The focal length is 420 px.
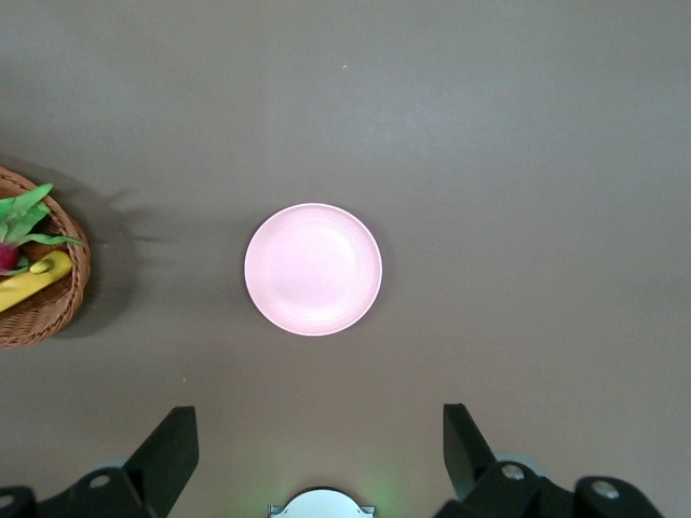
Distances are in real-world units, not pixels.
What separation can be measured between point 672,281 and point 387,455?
0.538 metres

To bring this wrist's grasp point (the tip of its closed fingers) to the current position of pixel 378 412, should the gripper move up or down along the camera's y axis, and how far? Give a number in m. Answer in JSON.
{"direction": "down", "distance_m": 0.190}

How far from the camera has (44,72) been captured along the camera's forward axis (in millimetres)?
555

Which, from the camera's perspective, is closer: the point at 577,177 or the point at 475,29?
the point at 475,29

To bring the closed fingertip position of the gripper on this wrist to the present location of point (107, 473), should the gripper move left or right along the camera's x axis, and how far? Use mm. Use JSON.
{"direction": "left", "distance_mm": 51}

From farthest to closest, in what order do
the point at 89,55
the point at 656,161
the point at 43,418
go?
the point at 43,418 > the point at 656,161 > the point at 89,55

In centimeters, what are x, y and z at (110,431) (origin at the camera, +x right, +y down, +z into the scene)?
(-38.7, 27.8, 67.6)

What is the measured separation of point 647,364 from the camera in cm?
68.3

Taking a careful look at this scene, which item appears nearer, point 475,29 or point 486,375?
point 475,29

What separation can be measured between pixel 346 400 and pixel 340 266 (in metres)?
0.228

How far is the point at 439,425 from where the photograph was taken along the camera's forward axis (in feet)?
2.277

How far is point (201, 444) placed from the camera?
68.6 cm

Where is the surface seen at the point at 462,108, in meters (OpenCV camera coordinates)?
(0.160, -0.213, 0.583)

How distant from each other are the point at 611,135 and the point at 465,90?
0.739ft

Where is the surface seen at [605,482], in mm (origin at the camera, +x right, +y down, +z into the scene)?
(59, 51, 95)

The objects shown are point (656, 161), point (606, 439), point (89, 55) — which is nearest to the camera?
point (89, 55)

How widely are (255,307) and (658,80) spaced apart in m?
0.665

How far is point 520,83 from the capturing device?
57.8cm

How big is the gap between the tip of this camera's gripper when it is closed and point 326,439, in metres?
0.581

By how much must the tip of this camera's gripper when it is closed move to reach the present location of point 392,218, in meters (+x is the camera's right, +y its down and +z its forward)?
(0.076, -0.122, 0.451)

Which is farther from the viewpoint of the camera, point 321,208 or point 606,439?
point 606,439

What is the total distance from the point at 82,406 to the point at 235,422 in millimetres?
245

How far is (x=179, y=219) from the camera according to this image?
0.604 meters

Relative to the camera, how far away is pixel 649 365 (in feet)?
2.241

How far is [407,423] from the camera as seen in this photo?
0.691m

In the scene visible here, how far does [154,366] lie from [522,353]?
584 millimetres

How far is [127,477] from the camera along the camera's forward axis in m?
0.109
